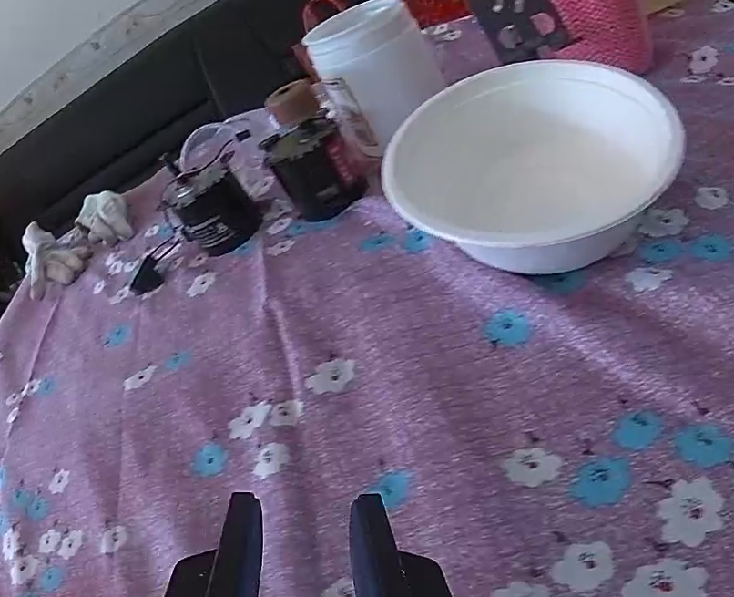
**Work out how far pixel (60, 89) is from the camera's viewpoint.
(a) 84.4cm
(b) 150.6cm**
b

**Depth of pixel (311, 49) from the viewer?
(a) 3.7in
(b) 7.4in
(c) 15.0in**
c

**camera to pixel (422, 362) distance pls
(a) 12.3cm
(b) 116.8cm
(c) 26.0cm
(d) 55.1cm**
c

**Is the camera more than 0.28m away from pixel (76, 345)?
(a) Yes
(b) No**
a

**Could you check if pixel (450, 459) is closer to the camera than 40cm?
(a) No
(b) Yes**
b

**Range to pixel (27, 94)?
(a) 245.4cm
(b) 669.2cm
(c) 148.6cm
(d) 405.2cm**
c

